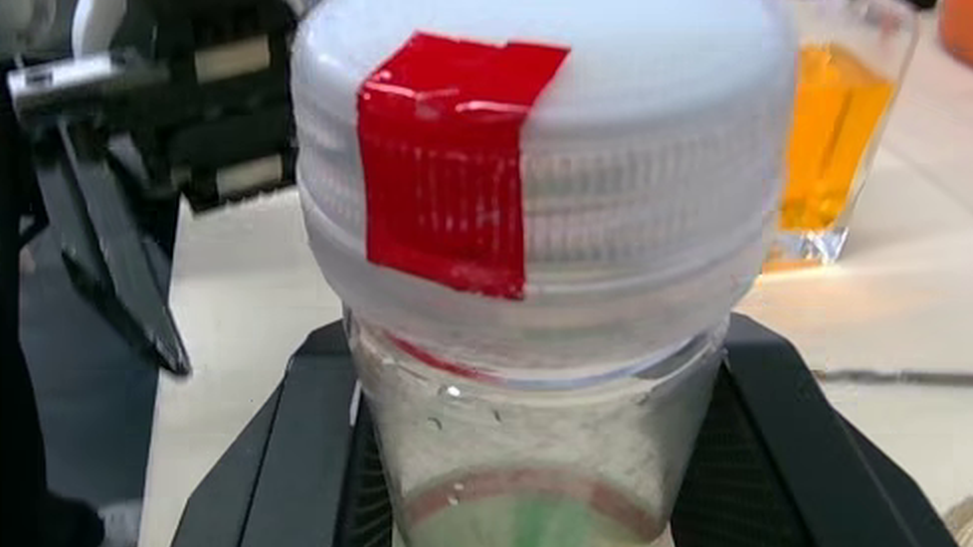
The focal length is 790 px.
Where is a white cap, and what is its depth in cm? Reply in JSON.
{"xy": [627, 215], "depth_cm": 5.4}
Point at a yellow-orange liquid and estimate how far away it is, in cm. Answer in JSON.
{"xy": [844, 96], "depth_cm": 30.3}
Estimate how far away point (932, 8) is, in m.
0.631
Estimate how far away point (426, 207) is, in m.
0.056
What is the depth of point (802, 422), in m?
0.066
